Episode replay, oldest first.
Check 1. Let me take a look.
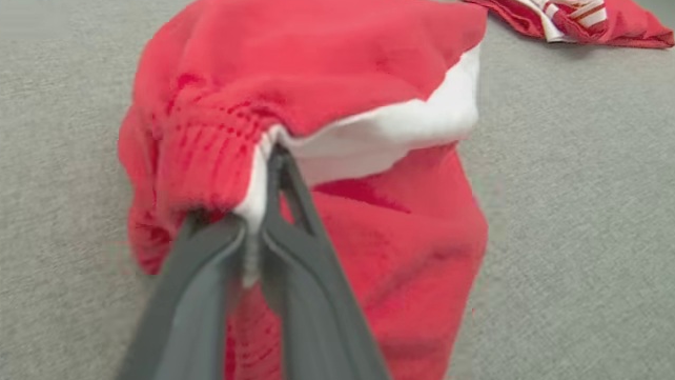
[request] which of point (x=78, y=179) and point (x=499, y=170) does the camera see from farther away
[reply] point (x=499, y=170)
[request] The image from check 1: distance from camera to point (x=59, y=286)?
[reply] Estimated at 17.4 cm.
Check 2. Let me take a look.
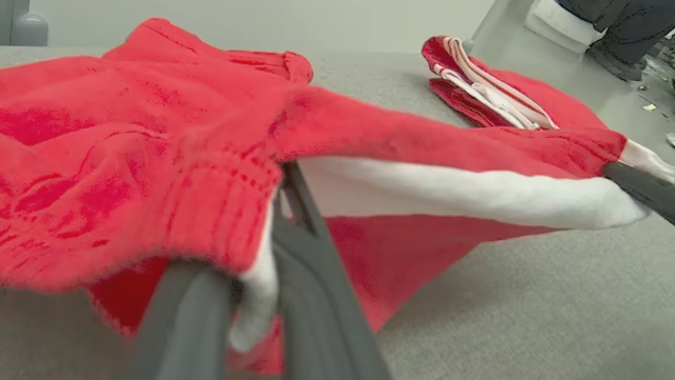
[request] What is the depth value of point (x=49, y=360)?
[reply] Its depth is about 17.0 cm.
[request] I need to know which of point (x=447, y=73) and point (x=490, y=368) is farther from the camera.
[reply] Point (x=447, y=73), I'd say.
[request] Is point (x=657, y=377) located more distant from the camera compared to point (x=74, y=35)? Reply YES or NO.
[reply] NO.
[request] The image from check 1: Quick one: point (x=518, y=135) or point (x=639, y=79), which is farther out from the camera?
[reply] Probably point (x=639, y=79).
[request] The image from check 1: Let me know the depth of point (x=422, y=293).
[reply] Looks like 15.7 cm.
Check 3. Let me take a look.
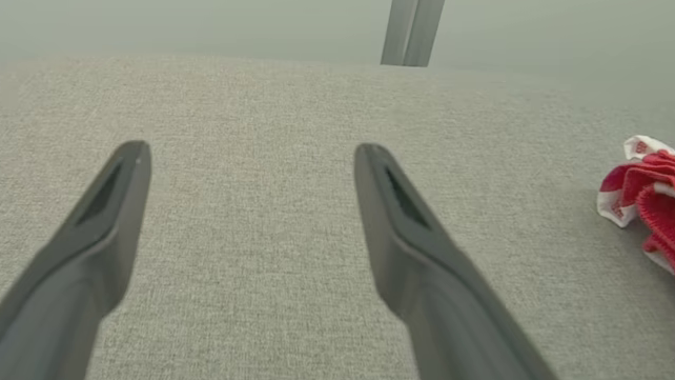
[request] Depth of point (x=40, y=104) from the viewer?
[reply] Close to 35.9 cm.
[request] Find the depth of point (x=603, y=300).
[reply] Close to 28.2 cm.
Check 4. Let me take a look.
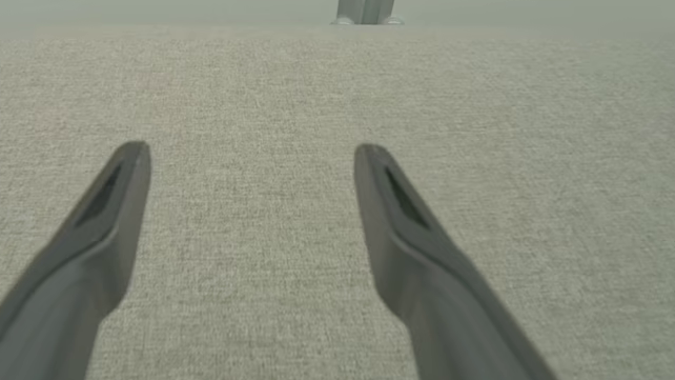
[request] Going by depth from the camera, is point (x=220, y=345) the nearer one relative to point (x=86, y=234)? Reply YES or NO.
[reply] NO.
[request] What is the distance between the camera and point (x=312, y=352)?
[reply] Maybe 17.4 cm.
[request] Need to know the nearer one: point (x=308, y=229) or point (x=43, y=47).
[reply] It looks like point (x=308, y=229) is nearer.
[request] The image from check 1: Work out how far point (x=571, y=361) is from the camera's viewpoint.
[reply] It's about 23.4 cm away.
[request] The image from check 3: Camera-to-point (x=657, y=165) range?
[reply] About 29.5 cm from the camera.
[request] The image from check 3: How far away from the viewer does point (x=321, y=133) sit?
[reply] About 36.5 cm.
